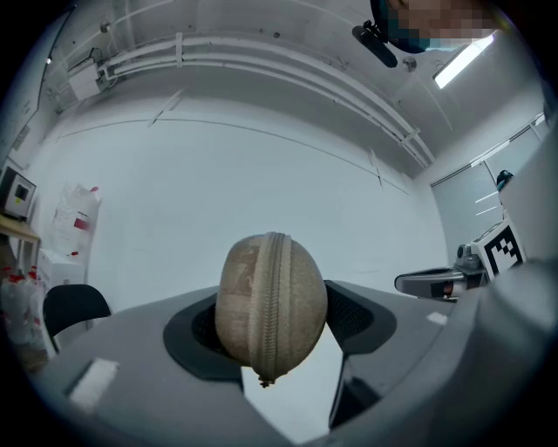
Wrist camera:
Q: Which of the spot at (159, 223) or the spot at (382, 130) is the shorter distance from the camera?
(A) the spot at (382, 130)
(B) the spot at (159, 223)
A: B
Q: Distance of the spot at (159, 223) relative to the spot at (387, 140)?
(A) 301.9 cm
(B) 164.1 cm
A: A
Q: distance camera the spot at (400, 249)
(A) 183.2 cm
(B) 68.6 cm
(C) 299.5 cm
(D) 112.1 cm
A: D
Q: Please report how much more distance separates the camera from the spot at (387, 140) than from the spot at (323, 116).
(A) 27.6 cm
(B) 17.5 cm
A: A
Q: Range to the spot at (174, 145)?
(A) 69.9 cm
(B) 41.3 cm
(C) 24.4 cm
(D) 118.5 cm
A: A
